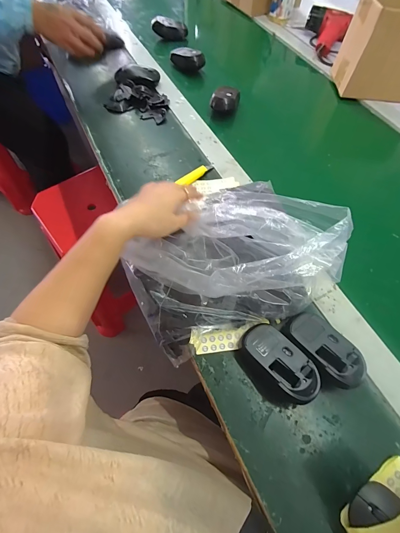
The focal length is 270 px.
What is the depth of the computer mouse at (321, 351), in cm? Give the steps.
Opposite edges: (296, 315), (360, 384)
Physical span: about 12.0 cm
Apparent span = sqrt((360 - 296)^2 + (384 - 315)^2) = 94 px
Depth = focal length * physical span / apparent span = 270 * 12.0 / 94 = 34.5 cm
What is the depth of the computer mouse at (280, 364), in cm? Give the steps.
Opposite edges: (243, 335), (313, 399)
Physical span: about 11.9 cm
Apparent span = sqrt((313 - 243)^2 + (399 - 335)^2) = 95 px
Depth = focal length * physical span / apparent span = 270 * 11.9 / 95 = 33.8 cm
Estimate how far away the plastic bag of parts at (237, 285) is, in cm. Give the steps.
Opposite edges: (138, 304), (349, 212)
Physical span: about 31.6 cm
Apparent span = sqrt((349 - 138)^2 + (304 - 212)^2) = 230 px
Depth = focal length * physical span / apparent span = 270 * 31.6 / 230 = 37.1 cm
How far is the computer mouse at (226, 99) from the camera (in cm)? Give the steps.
Opposite edges: (210, 100), (239, 100)
Physical span: about 6.7 cm
Apparent span = 239 - 210 = 29 px
Depth = focal length * physical span / apparent span = 270 * 6.7 / 29 = 62.4 cm
